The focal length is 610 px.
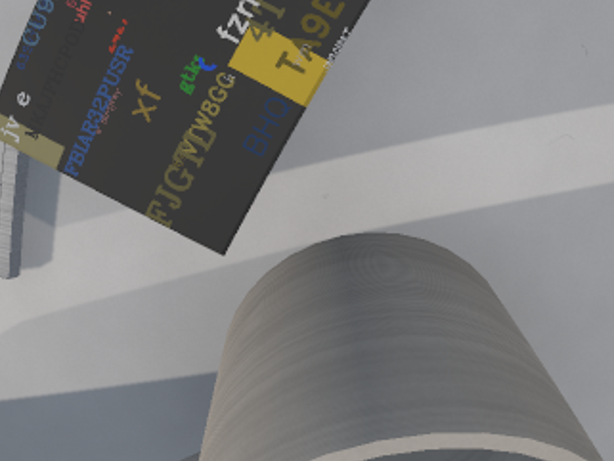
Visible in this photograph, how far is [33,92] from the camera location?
100mm

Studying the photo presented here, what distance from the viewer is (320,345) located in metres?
0.12

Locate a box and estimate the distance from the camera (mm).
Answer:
[213, 0], 95 mm

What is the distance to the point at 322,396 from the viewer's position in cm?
10.0

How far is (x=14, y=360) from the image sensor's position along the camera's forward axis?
18.5 cm

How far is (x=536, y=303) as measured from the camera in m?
0.18

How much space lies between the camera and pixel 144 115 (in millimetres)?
101

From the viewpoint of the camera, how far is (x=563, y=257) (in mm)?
174
